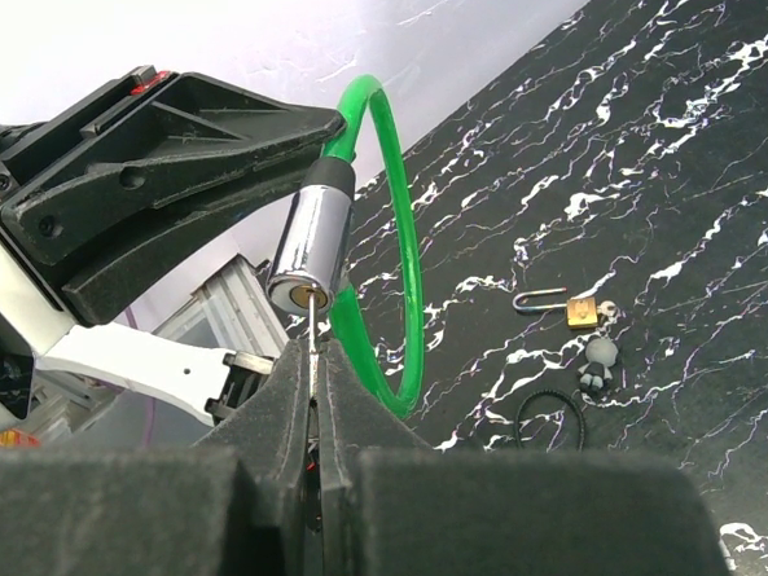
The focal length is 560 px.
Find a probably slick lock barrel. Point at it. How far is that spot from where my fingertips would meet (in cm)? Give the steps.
Where the fingertips would meet: at (314, 350), depth ~ 14.9 cm
Probably slick lock barrel: at (307, 265), depth ~ 16.1 cm
Forward = object depth - fingertip depth = 16.1 - 14.9 = 1.2 cm
Right of the fingertips ~ -0.2 cm
Down from the fingertips ~ -2.3 cm
Total distance = sqrt(forward**2 + right**2 + down**2) = sqrt(1.2**2 + (-0.2)**2 + (-2.3)**2) = 2.6 cm
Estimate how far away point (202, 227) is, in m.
0.220
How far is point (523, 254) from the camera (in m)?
0.617
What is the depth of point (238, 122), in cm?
22.6
